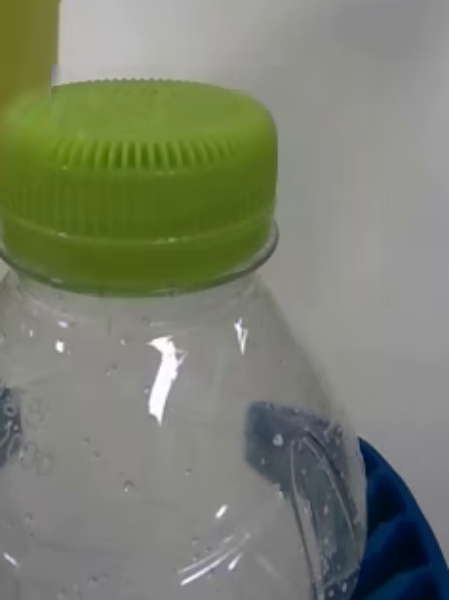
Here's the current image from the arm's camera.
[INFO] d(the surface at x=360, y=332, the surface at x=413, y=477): 3in
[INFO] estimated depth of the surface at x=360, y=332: 16in
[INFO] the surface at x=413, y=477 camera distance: 14in
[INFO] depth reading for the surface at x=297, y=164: 20in
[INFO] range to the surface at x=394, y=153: 20in
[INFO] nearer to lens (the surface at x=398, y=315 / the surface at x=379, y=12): the surface at x=398, y=315
